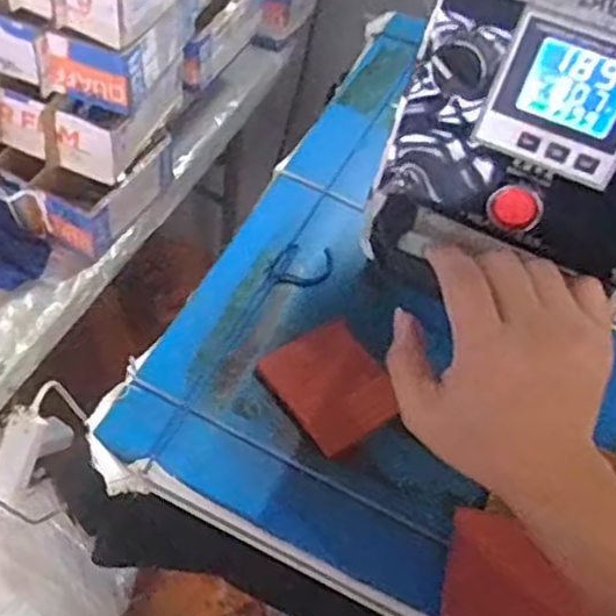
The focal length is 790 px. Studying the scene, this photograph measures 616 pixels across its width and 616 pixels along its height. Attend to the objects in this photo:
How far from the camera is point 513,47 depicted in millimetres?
394

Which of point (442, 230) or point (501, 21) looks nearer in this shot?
point (501, 21)

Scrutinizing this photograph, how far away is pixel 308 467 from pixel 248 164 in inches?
35.68

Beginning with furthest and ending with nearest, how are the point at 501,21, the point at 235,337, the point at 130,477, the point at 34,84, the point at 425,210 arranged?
1. the point at 34,84
2. the point at 235,337
3. the point at 130,477
4. the point at 425,210
5. the point at 501,21

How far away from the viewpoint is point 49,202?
0.84 metres

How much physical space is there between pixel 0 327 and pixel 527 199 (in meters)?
0.59

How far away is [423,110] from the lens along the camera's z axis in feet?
1.41

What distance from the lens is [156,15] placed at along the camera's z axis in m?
0.75

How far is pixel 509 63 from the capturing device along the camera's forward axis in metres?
0.40

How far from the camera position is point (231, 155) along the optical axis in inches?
55.22

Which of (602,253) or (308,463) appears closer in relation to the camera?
(602,253)

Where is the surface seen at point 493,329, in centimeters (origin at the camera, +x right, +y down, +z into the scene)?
(9.0, 1.1, 39.7)

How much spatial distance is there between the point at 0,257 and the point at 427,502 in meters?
0.53

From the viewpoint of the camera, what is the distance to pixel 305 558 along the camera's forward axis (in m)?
0.54

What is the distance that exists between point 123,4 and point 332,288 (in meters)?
0.32

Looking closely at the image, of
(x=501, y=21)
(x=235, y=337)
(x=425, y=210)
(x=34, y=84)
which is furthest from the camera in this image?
(x=34, y=84)

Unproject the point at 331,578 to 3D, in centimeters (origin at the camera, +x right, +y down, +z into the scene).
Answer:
(1.5, 18.5, 54.1)

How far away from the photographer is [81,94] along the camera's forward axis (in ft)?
2.61

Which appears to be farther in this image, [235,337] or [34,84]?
[34,84]

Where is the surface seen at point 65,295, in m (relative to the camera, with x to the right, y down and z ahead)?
(-0.268, -0.014, 0.851)

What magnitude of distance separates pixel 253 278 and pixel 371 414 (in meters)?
0.16

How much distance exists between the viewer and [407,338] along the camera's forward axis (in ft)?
1.44

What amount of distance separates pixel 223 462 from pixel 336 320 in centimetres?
15.3
